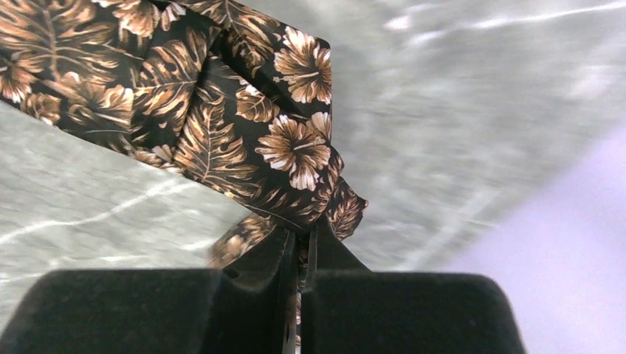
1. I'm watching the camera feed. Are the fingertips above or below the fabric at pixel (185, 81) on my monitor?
The fingertips appear below the fabric at pixel (185, 81) in the frame.
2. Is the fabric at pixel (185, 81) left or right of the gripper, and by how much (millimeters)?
It's 34 millimeters left.
